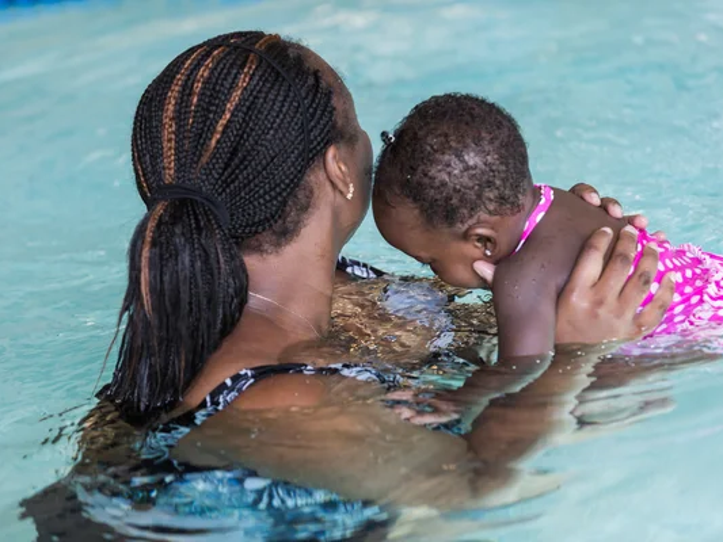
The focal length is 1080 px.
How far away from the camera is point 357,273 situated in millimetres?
3194

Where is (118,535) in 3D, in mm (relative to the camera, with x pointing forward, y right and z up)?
(2265, -509, -556)

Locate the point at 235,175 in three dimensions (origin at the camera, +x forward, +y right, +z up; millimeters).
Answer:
(2266, -265, 201)

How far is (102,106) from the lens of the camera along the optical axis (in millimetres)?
5709

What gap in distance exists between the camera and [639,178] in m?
4.51

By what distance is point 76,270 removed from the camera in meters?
4.18

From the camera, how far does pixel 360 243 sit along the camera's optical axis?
14.0ft

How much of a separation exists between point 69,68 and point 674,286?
4413mm

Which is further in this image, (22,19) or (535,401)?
(22,19)

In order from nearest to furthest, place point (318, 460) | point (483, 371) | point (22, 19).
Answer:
1. point (318, 460)
2. point (483, 371)
3. point (22, 19)

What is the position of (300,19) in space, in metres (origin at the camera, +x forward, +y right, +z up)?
(6.70, -0.38, 1.56)

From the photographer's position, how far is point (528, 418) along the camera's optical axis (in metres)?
2.41

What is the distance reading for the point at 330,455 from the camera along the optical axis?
2170 mm

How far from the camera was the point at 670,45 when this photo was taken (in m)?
5.79

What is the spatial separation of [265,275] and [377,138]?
2925 mm

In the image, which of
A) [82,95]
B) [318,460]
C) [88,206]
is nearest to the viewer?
[318,460]

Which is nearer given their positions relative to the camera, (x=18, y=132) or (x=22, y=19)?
(x=18, y=132)

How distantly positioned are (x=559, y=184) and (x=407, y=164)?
1.99m

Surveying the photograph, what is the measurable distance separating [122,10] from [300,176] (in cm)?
522

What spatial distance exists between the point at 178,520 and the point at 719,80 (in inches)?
159

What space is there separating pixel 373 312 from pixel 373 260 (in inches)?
42.0

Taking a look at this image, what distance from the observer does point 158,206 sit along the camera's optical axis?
2.21 m
